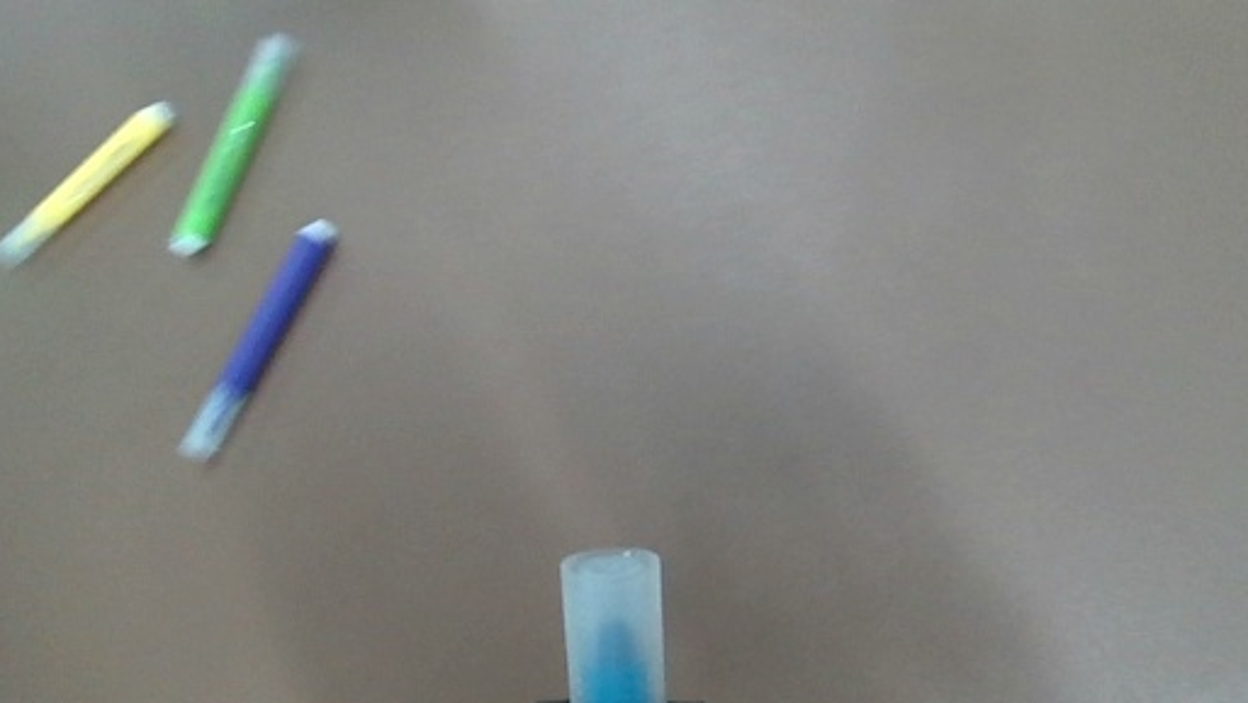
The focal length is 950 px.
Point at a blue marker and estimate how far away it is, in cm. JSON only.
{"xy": [312, 249], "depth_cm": 48.1}
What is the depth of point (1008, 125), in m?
0.39
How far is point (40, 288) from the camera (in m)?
0.56
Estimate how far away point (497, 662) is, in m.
0.40
